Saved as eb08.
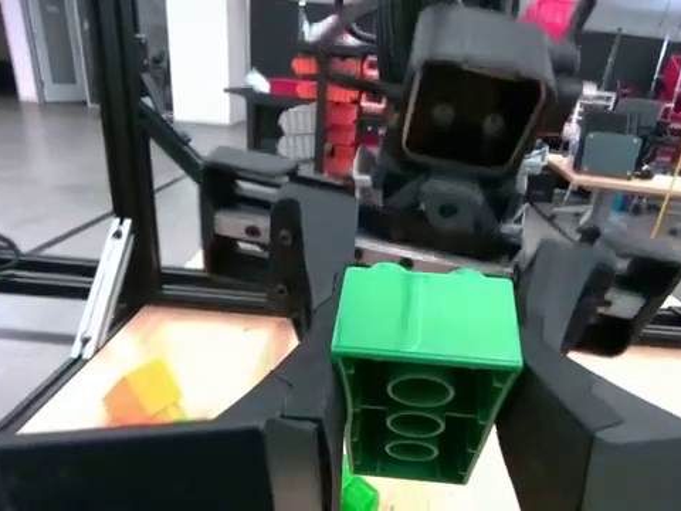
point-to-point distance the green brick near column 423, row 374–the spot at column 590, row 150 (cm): 224
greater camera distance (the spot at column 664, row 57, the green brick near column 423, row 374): spot at column 664, row 57
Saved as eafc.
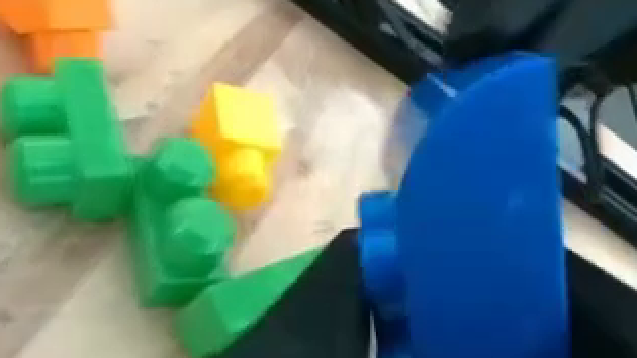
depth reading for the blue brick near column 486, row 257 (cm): 7
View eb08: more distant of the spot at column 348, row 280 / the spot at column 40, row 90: spot at column 40, row 90
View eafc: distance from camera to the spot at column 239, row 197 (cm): 29
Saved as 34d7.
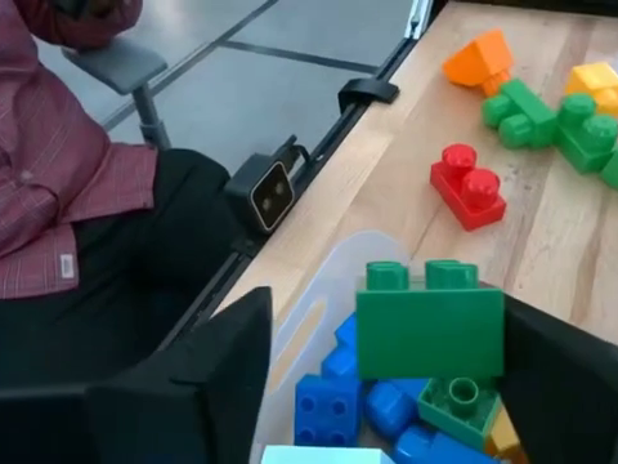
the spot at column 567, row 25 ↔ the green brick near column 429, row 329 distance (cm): 54
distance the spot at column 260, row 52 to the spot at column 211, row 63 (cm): 26
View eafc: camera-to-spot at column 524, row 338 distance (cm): 8
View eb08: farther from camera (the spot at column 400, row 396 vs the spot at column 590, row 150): spot at column 590, row 150
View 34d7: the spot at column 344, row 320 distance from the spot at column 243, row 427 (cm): 17
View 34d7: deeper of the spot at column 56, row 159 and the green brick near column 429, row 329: spot at column 56, row 159
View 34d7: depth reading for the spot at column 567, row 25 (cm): 46
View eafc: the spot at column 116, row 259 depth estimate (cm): 27
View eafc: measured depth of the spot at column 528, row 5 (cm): 8
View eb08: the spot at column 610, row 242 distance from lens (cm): 16
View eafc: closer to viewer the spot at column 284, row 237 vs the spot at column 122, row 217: spot at column 122, row 217
